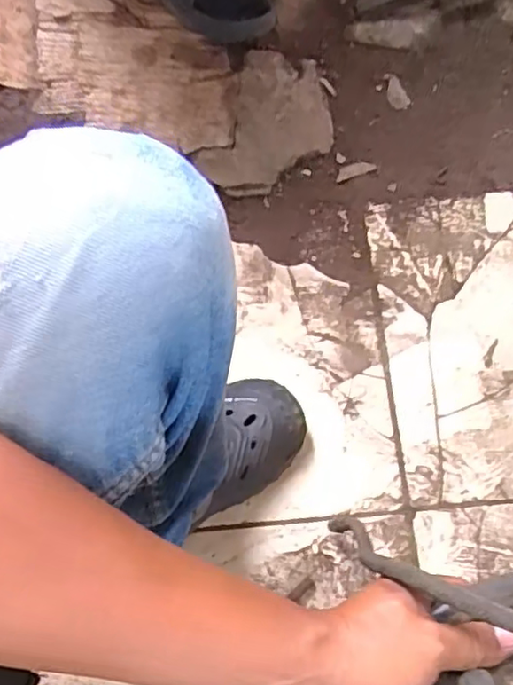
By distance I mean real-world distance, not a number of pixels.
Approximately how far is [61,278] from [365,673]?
23.7 centimetres

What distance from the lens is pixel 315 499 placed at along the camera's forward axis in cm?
67.2

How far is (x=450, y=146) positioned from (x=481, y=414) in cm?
37.5

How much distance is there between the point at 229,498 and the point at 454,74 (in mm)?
655

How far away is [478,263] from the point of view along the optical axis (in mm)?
799

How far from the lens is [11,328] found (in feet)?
0.845

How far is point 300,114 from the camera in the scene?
86.6cm

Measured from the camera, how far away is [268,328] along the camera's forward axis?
762mm

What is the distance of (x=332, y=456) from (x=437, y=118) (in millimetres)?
493

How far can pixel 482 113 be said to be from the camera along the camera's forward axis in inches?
35.11

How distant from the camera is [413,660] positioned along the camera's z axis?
307 mm

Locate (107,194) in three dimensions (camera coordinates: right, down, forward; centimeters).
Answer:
(-5.6, -5.3, 25.9)

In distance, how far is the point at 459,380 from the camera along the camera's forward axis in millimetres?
734

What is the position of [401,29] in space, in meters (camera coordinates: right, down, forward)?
(0.200, -0.407, 0.924)

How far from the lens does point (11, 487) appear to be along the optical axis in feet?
0.846

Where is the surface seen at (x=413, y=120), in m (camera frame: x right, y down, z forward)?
(0.215, -0.286, 0.904)

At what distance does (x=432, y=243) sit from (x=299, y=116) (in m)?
0.235
